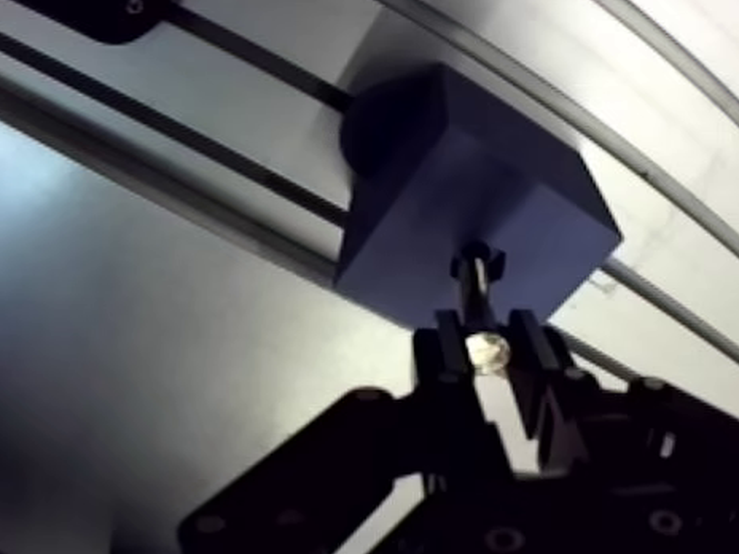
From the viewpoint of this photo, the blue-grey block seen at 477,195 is 0.192 metres away.
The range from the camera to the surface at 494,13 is 0.221 metres.
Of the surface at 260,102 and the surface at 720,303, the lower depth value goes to the surface at 260,102.
